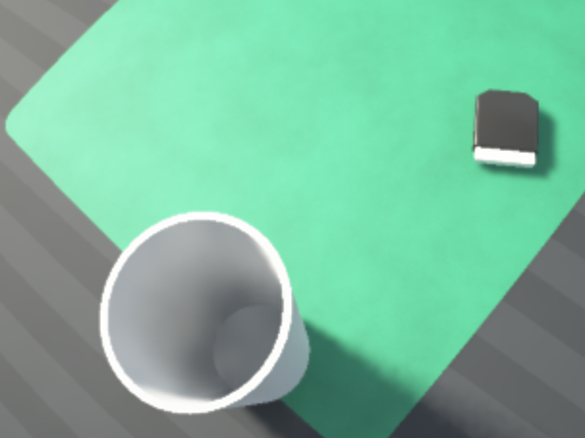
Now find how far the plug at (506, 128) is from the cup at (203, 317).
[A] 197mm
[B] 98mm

[A] 197mm

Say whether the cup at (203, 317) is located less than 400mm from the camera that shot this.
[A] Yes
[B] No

[A] Yes

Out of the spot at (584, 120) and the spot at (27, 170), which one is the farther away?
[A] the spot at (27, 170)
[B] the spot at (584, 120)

[A] the spot at (27, 170)

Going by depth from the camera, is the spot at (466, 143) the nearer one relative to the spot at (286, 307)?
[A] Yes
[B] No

[B] No

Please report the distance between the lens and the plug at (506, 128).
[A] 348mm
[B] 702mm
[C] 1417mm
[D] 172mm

[A] 348mm

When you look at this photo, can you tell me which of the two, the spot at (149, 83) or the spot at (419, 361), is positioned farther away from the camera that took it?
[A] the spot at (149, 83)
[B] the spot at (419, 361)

[A] the spot at (149, 83)

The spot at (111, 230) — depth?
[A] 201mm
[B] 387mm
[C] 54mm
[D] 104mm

[B] 387mm

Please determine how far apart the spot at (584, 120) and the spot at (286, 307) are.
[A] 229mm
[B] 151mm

[A] 229mm

